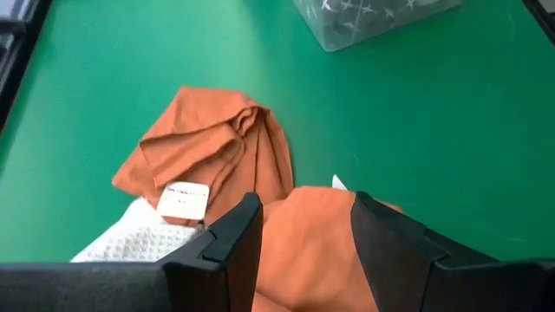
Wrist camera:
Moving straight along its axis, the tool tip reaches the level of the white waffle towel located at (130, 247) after 12.8 centimeters.
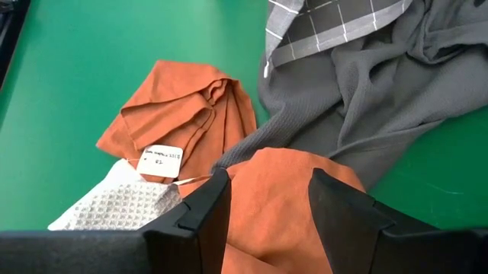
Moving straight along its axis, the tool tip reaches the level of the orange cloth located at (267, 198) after 6.6 centimeters.
